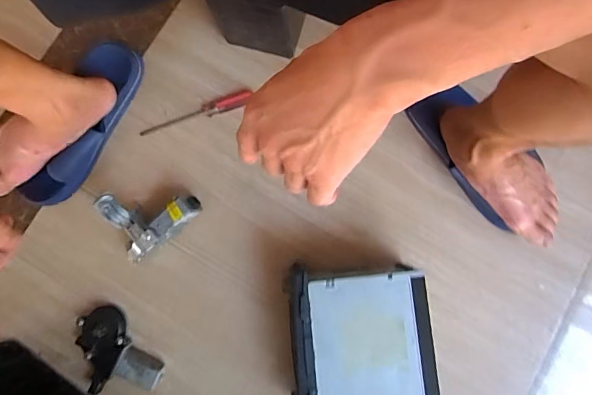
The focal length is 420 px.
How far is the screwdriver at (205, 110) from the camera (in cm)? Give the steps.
Edge pixels: (140, 132), (251, 94)
Real size parallel to the image plane ~ 19.6 cm
Size in pixels = sqrt((251 - 140)**2 + (132 - 94)**2) = 117 px
Depth = focal length * real size / size in pixels = 420 * 19.6 / 117 = 70.4 cm
